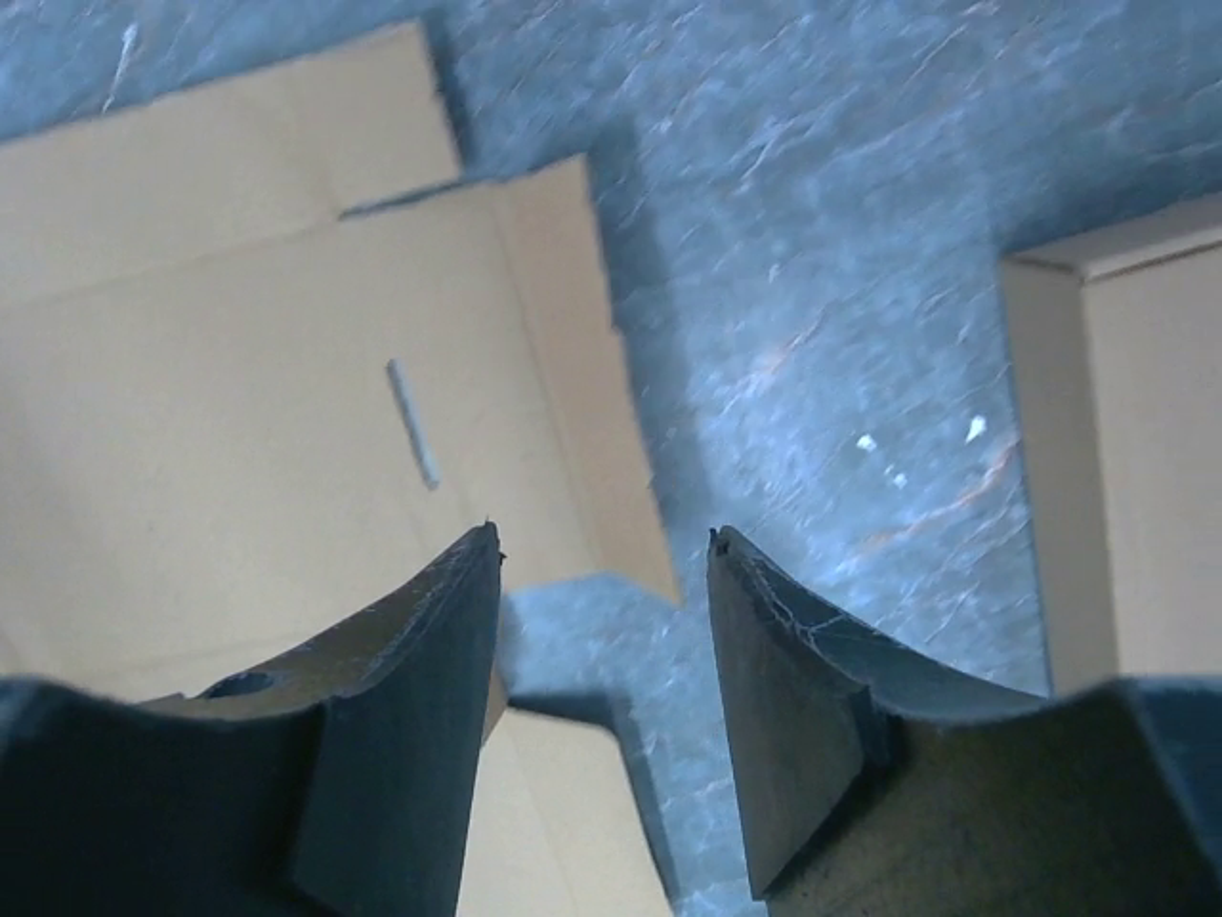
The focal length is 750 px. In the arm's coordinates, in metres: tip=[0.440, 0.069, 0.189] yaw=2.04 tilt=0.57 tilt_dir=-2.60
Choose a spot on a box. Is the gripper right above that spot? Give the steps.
Box: at (1114, 310)
Where the gripper would land: (623, 369)
Gap right in the picture ≈ 0.164 m
Gap up in the picture ≈ 0.034 m
Picture right, in the arm's axes = (cos(yaw), sin(yaw)) = (cos(2.04), sin(2.04)) = (-0.452, 0.892)
Picture up, in the arm's axes = (-sin(yaw), cos(yaw)) = (-0.892, -0.452)
Move = gap right × picture right + gap up × picture up = 0.164 × (-0.452, 0.892) + 0.034 × (-0.892, -0.452) = (-0.104, 0.131) m
Target = tip + move = (0.440, 0.069) + (-0.104, 0.131) = (0.336, 0.200) m
Distance to move = √((-0.104)² + 0.131²) = 0.167 m
Lined up (within 0.02 m)? 0.167 ≥ 0.02, so no
